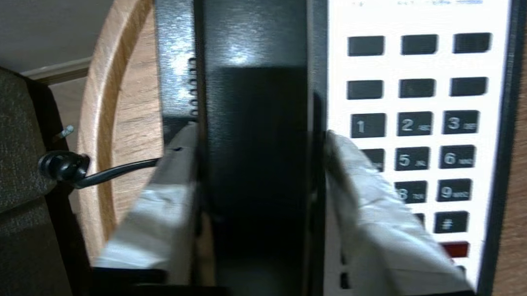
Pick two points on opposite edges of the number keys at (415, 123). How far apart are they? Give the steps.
Physical span ~ 1.5 cm
Edges: (397, 123), (432, 123)
Span in the image = 432 - 397 = 35 px
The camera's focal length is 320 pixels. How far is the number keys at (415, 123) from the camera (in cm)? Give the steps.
Distance = focal length * physical span / span in the image = 320 * 1.5 / 35 = 13.7 cm
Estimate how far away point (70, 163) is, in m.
0.161
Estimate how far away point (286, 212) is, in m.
0.085
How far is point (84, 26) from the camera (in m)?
0.553
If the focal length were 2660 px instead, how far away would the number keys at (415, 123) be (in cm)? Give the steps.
Distance = focal length * physical span / span in the image = 2660 * 1.5 / 35 = 114.0 cm
